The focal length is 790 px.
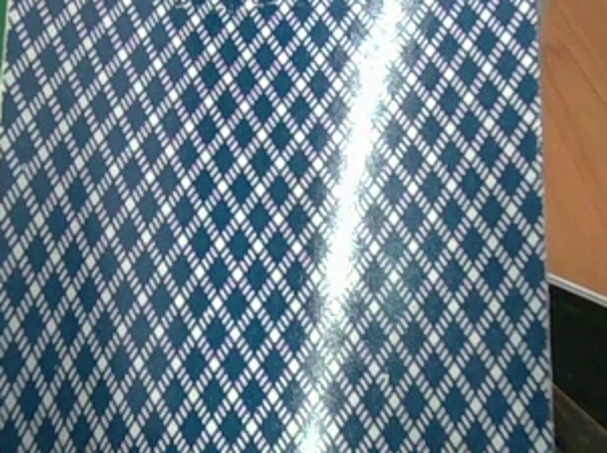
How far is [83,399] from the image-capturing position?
72mm

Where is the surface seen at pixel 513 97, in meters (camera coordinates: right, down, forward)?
(0.022, -0.013, 0.081)

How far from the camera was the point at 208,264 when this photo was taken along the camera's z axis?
0.255ft

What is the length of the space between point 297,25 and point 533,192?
30mm

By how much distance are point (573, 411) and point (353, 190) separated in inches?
1.18

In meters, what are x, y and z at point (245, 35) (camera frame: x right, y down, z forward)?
(-0.006, -0.021, 0.083)

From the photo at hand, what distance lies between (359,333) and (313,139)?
2.0 cm

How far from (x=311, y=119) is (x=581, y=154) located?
0.42 m

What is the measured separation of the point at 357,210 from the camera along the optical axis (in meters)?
0.08

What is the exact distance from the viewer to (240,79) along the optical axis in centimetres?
8.2

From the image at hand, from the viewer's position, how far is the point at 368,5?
0.09 metres

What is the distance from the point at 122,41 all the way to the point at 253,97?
0.048 ft

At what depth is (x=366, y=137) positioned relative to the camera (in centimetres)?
8.2

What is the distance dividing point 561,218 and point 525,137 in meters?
0.38

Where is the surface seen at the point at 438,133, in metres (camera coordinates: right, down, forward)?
(0.014, -0.010, 0.081)

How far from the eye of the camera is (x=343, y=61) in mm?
83

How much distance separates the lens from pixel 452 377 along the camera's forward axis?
7.7 cm

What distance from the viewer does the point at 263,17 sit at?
0.276ft
